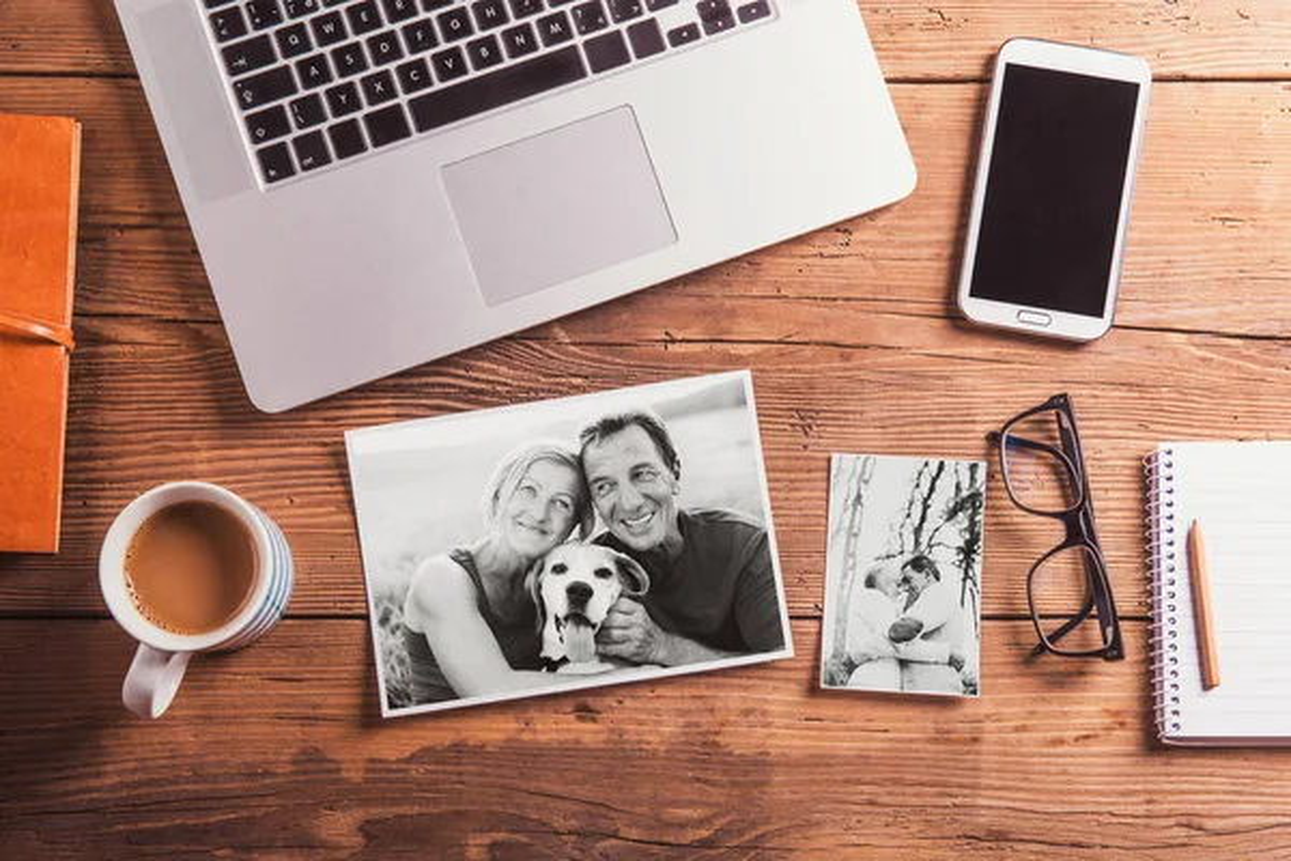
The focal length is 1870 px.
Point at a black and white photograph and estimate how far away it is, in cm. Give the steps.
Location: (566, 543)
Edge pixels: (364, 573), (769, 513)
Apparent span = √((769 - 364)² + (573 - 513)²) = 409 px
True span ≈ 20.1 cm
Distance = focal length × true span / apparent span = 1870 × 20.1 / 409 = 91.9 cm
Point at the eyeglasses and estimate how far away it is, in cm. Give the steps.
Location: (1079, 549)
Edge pixels: (1033, 407), (1087, 657)
Apparent span = √((1087 - 1033)² + (657 - 407)²) = 256 px
True span ≈ 12.8 cm
Distance = focal length × true span / apparent span = 1870 × 12.8 / 256 = 93.5 cm
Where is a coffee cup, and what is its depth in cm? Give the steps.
Location: (190, 582)
Edge pixels: (128, 707), (233, 493)
Apparent span = √((233 - 128)² + (707 - 493)²) = 238 px
True span ≈ 11.0 cm
Distance = focal length × true span / apparent span = 1870 × 11.0 / 238 = 86.4 cm
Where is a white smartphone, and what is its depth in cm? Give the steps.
Location: (1053, 188)
Edge pixels: (1031, 332), (1076, 48)
Apparent span = √((1076 - 1031)² + (332 - 48)²) = 288 px
True span ≈ 14.3 cm
Distance = focal length × true span / apparent span = 1870 × 14.3 / 288 = 92.9 cm
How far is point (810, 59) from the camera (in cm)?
90.2
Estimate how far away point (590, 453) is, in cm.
92.1
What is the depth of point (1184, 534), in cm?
92.3
